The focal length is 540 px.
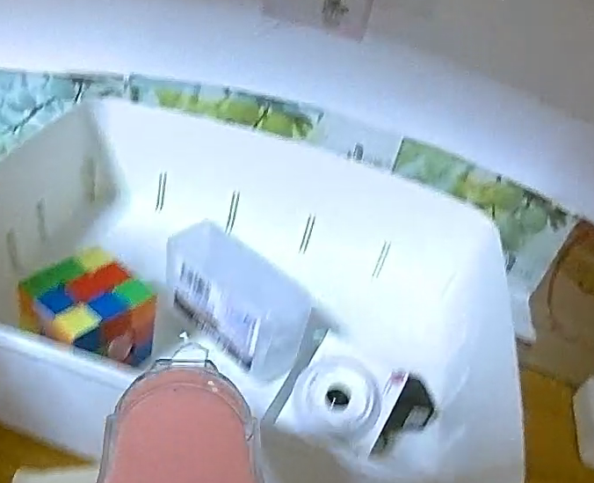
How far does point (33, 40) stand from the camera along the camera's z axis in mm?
398

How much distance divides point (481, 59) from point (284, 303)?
0.233 metres

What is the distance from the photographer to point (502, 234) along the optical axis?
428 millimetres

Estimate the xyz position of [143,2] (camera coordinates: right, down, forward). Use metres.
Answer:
(-0.102, -0.189, 0.377)

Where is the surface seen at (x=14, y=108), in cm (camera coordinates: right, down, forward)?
(-23.9, -13.4, 43.2)

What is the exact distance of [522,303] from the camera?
0.446 m

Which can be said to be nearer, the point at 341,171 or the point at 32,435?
the point at 32,435

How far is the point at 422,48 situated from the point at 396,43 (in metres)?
0.018

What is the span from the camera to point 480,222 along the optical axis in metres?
0.371

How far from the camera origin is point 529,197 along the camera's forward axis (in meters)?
0.402

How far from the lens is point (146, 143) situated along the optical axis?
398mm

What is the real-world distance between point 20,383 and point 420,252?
0.290 m

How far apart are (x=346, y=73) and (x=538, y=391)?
26.7cm

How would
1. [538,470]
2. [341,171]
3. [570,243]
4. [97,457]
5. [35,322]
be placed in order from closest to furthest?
[97,457]
[35,322]
[538,470]
[341,171]
[570,243]

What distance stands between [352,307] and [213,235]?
0.122 metres

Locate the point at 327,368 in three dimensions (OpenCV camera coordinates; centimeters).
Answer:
(1.6, 6.3, 27.0)

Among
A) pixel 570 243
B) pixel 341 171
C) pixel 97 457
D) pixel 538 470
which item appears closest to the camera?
pixel 97 457

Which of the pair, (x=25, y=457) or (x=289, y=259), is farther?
(x=289, y=259)

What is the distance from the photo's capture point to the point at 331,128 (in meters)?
0.412

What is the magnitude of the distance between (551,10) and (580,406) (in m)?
0.281

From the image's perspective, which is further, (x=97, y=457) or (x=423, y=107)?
(x=423, y=107)

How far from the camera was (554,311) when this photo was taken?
17.81 inches

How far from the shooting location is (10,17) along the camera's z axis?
387 millimetres
